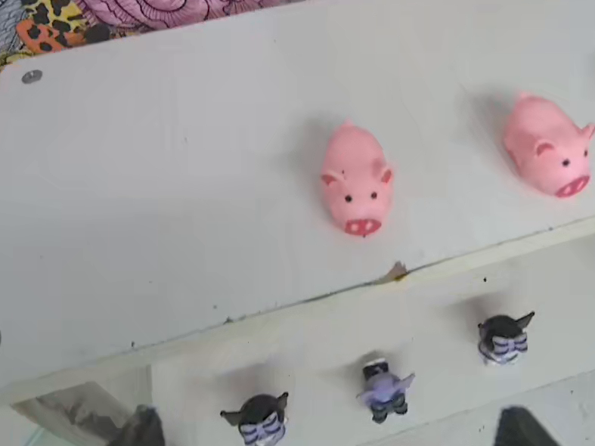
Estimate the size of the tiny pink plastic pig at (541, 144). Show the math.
Real size ~ 4.0 cm
Endpoints: (505, 128), (588, 165)
Size in the image = sqrt((588 - 505)**2 + (165 - 128)**2) = 91 px
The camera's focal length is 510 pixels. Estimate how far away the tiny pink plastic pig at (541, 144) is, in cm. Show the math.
Depth = focal length * real size / size in the image = 510 * 4.0 / 91 = 22.4 cm
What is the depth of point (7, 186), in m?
0.26
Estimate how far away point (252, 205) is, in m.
0.25
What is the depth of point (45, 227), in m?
0.24
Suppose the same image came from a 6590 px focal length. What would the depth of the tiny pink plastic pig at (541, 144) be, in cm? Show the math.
Depth = focal length * real size / size in the image = 6590 * 4.0 / 91 = 289.7 cm
